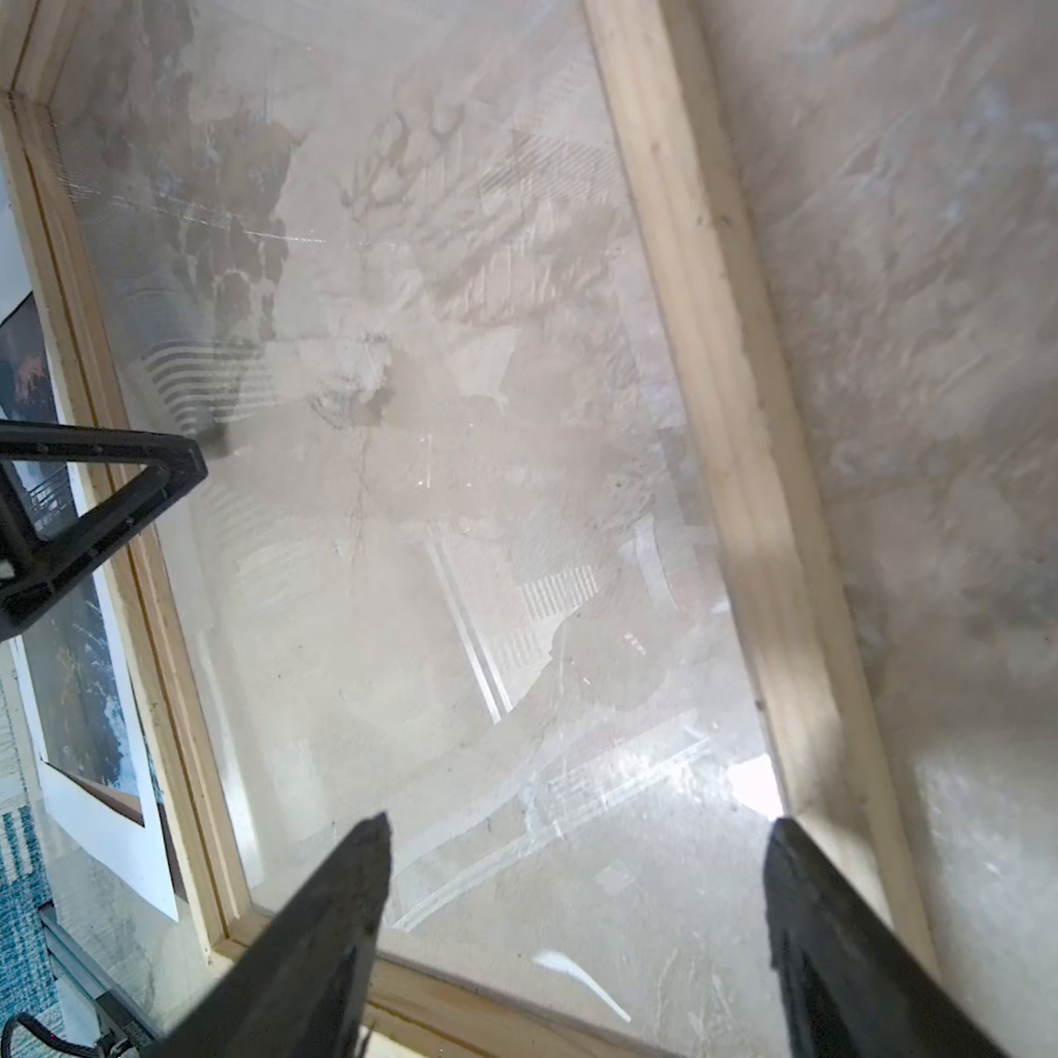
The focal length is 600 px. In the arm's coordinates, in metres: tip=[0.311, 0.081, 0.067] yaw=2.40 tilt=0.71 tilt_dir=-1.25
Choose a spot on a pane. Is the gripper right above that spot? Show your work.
Pane: pixel (347, 182)
Spot straight below the gripper: (703, 731)
Offset right in the image ~ -0.113 m
Offset up in the image ~ 0.132 m
Image right, in the arm's axes = (cos(yaw), sin(yaw)) = (cos(2.40), sin(2.40)) = (-0.737, 0.675)
Image up, in the arm's axes = (-sin(yaw), cos(yaw)) = (-0.675, -0.737)
Move = offset right * image right + offset up * image up = -0.113 * (-0.737, 0.675) + 0.132 * (-0.675, -0.737) = (-0.006, -0.174) m
Target = tip + move = (0.311, 0.081) + (-0.006, -0.174) = (0.305, -0.093) m
Length of the move = sqrt((-0.006)**2 + (-0.174)**2) = 0.174 m
Lined up (within 0.02 m)? 0.174 >= 0.02, so no
